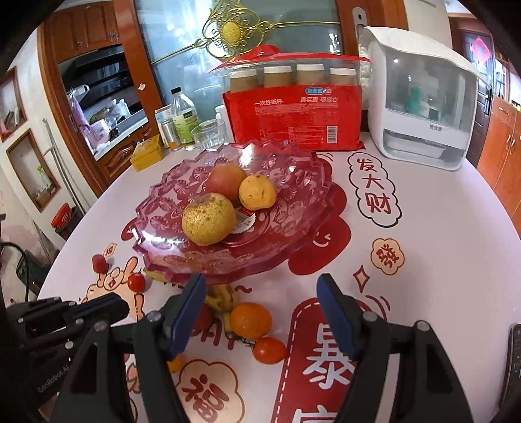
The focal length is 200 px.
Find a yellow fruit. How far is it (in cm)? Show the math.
Location: (208, 218)
Opposite edges: (188, 237), (229, 201)
Size in the image = √((229 − 188)² + (237 − 201)²) = 55 px
Actual size ≈ 6.9 cm
Depth = focal length × actual size ÷ size in the image = 200 × 6.9 ÷ 55 = 25.1 cm
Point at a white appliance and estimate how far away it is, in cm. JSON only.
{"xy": [406, 109], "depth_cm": 30.2}
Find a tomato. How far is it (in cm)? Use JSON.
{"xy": [268, 350], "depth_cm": 15.1}
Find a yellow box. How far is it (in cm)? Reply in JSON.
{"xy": [147, 153], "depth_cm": 51.4}
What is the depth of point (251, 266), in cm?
16.2
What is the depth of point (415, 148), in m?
0.32
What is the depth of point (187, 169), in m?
0.33
